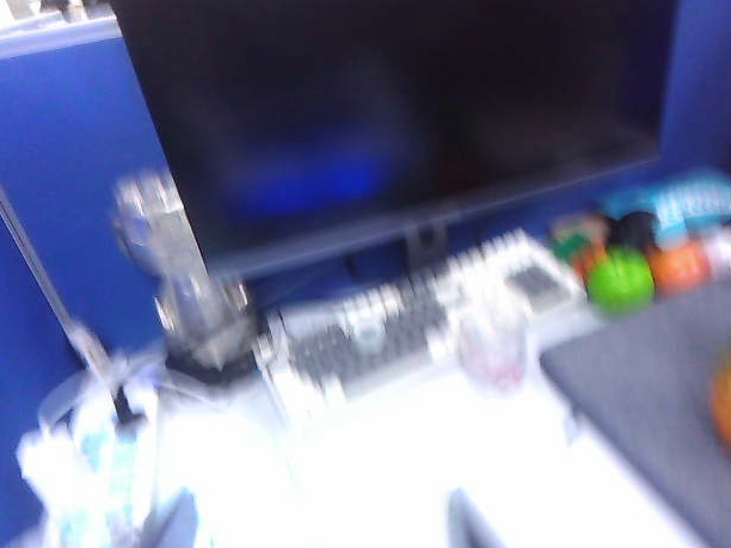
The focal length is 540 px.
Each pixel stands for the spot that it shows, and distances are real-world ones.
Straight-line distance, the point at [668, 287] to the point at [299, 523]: 53 centimeters.
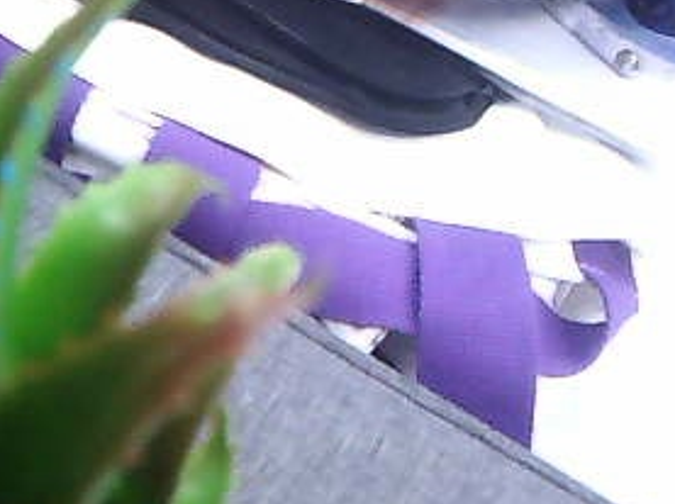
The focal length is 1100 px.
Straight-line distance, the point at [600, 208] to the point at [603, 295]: 3 centimeters.
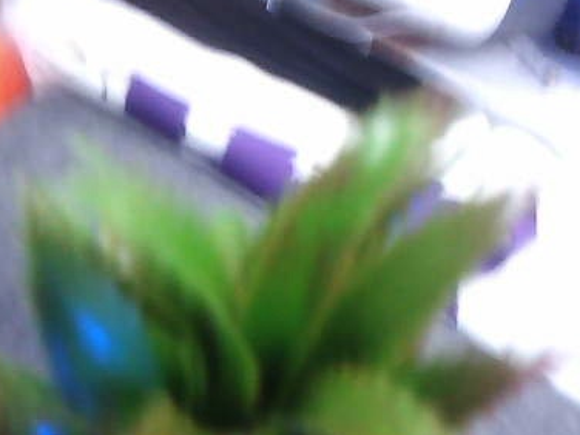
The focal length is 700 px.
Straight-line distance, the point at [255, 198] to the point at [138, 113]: 7 centimeters.
